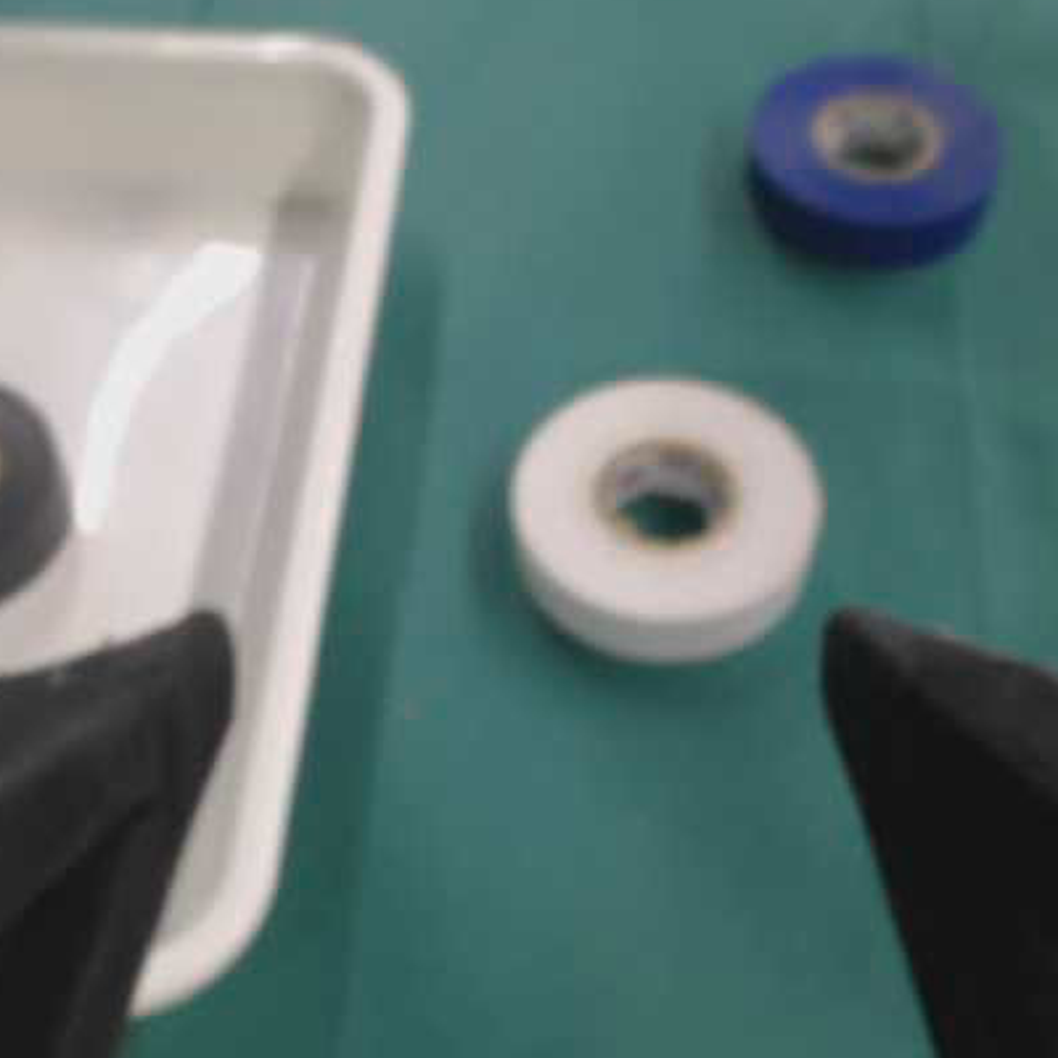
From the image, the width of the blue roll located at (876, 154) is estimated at 0.071 m.
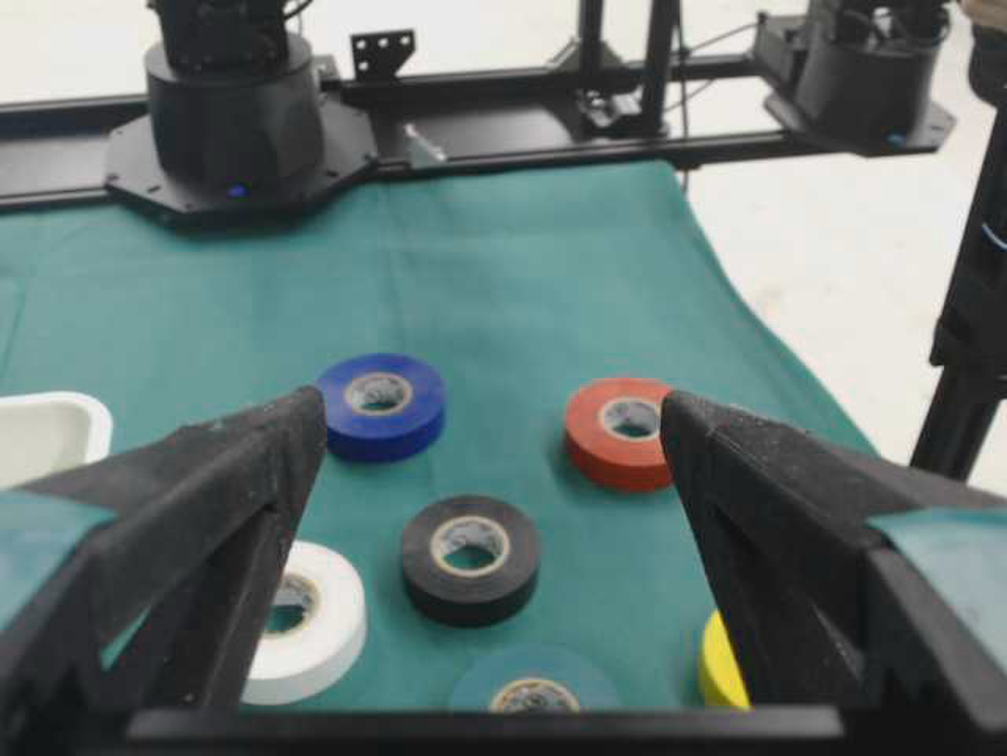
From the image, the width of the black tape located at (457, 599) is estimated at 0.064 m.
